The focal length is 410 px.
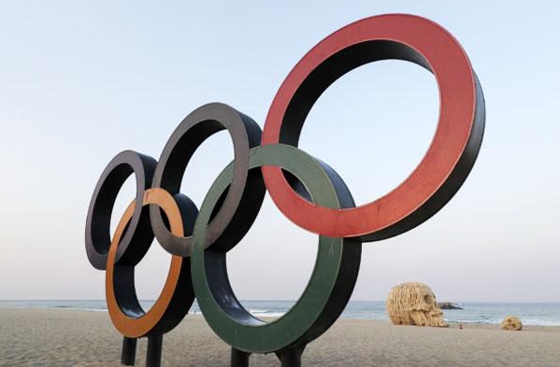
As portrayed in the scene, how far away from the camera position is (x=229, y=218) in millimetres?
6111

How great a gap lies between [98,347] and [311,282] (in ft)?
28.6

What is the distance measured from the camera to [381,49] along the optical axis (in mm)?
5235

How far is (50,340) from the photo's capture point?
1265cm

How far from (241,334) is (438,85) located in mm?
3984

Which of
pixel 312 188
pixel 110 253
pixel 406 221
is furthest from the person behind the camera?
pixel 110 253

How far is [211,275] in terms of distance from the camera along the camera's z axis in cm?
633

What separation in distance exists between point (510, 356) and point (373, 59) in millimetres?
9624

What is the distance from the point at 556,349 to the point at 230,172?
40.2ft

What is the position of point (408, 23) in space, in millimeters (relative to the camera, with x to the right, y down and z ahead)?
(1498, -1868, 4825)

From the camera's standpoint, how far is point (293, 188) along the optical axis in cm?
559

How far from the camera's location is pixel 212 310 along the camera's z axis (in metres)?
6.01

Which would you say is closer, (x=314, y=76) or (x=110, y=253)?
(x=314, y=76)

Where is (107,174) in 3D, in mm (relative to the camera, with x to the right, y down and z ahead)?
(-3915, -210, 9372)

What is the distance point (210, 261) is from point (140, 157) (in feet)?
11.2

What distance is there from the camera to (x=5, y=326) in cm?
1693

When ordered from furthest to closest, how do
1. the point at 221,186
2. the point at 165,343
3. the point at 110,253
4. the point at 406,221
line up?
the point at 165,343 → the point at 110,253 → the point at 221,186 → the point at 406,221

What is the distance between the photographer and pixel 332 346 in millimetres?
12508

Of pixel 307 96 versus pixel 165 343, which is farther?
pixel 165 343

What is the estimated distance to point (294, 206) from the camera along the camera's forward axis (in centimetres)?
532

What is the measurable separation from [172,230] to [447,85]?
4981 mm

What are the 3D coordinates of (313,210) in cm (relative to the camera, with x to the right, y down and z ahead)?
(42, 34, 513)
